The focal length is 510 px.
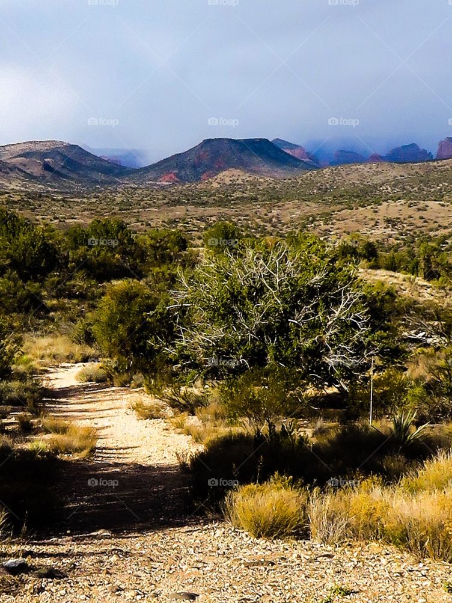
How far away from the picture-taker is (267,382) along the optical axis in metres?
9.50

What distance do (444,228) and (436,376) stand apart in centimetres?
5314

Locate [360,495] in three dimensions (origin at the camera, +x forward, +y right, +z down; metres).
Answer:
(6.52, 1.72, 2.48)

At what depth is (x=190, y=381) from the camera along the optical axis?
1050 centimetres

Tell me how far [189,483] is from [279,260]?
5.40 metres

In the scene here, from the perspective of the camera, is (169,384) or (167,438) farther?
(169,384)

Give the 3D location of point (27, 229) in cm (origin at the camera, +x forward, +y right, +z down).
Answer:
(3757, -1459, -528)

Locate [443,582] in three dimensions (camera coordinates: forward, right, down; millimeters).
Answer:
(4842, 2083, 2691)

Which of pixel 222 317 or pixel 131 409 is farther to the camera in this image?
pixel 131 409

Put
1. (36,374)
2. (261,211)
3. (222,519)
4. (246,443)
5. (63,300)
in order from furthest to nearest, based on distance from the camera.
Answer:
(261,211)
(63,300)
(36,374)
(246,443)
(222,519)

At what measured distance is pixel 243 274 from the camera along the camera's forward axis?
10.8 meters

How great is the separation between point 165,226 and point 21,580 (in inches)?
2446

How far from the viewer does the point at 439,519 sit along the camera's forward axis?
18.4ft

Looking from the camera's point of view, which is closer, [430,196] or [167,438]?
[167,438]

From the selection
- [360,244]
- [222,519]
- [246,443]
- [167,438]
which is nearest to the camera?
[222,519]

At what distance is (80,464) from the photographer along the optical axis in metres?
9.74

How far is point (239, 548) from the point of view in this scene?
18.9 ft

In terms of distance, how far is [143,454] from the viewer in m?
10.7

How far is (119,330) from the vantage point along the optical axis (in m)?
18.5

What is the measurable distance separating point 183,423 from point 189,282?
3533mm

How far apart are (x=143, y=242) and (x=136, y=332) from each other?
84.1 ft

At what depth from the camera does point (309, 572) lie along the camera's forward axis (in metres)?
5.07

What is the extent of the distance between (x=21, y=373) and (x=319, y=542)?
14.0 meters
